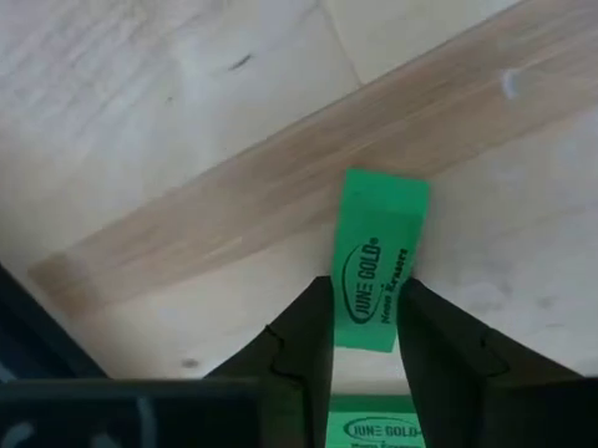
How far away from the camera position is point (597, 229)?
0.084m

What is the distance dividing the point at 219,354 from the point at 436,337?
7.7 centimetres

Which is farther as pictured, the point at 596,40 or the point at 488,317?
the point at 488,317

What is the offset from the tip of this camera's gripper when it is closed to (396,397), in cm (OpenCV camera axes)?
(1.1, 3.3, 1.1)

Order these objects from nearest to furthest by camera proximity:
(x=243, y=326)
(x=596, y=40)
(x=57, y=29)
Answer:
(x=596, y=40), (x=57, y=29), (x=243, y=326)

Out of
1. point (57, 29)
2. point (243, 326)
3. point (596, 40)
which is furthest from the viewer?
point (243, 326)

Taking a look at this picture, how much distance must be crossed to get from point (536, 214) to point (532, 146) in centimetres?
1.6

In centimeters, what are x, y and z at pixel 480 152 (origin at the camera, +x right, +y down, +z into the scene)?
(3.9, -1.5, 8.3)

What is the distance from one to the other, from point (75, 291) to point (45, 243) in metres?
0.017

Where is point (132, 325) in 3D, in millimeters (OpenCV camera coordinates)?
(-52, 32, 131)

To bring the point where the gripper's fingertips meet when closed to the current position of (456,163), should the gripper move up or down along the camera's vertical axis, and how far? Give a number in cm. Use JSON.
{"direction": "up", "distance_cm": 3.3}

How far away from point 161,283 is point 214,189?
0.037 m

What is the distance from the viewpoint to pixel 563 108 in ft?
0.249

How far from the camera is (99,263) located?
0.404ft

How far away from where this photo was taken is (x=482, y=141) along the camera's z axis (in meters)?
0.082

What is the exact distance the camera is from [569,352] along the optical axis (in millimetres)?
99

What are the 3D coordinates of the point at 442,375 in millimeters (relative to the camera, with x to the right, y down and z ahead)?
(26, 28, 71)

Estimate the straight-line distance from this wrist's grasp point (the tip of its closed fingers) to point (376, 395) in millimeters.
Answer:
35

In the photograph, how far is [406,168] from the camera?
8.9 cm

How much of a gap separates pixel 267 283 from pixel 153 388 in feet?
0.249

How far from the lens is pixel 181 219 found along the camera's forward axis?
0.359ft

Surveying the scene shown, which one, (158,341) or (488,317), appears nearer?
(488,317)

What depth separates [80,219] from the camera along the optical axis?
11.8cm

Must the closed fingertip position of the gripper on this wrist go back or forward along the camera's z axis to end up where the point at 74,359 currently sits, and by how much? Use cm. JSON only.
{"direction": "forward", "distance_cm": 3.0}

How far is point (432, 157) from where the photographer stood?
8.6cm

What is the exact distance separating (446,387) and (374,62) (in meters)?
0.064
